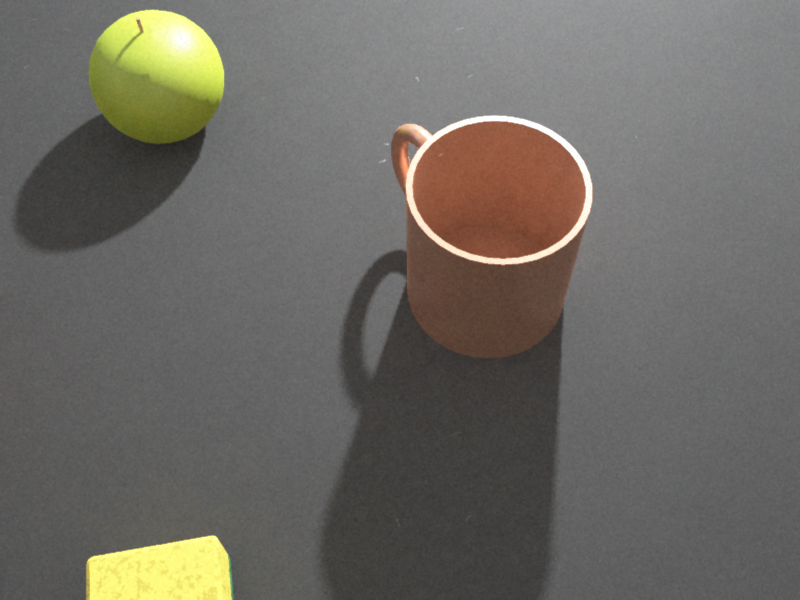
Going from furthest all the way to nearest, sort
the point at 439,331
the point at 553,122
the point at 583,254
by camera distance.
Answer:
1. the point at 553,122
2. the point at 583,254
3. the point at 439,331

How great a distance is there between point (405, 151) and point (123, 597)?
270 millimetres

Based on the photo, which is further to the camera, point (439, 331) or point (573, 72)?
point (573, 72)

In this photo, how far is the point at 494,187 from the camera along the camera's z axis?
20.24 inches

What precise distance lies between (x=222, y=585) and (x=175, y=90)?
0.28 meters

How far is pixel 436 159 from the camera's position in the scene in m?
0.47

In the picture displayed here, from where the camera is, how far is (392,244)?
54.4cm

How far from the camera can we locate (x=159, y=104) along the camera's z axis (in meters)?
0.53

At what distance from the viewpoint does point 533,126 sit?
464 mm

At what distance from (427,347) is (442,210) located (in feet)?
0.26

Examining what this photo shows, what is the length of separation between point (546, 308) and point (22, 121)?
0.37 metres

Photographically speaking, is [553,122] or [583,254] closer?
[583,254]

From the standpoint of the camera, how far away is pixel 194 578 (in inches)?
16.14

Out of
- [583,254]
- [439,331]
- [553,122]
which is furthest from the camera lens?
[553,122]

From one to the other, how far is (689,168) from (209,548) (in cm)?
36.6

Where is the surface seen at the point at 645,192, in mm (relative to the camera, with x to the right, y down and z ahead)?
(151, -66, 561)

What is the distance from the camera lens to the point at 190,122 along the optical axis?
55.2 centimetres

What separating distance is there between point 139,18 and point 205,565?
309 millimetres

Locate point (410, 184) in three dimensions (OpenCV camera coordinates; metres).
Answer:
(0.005, -0.057, 0.446)

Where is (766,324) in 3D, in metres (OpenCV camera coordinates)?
(0.206, 0.014, 0.513)

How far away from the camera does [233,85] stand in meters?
0.61

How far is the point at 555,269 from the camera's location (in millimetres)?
443
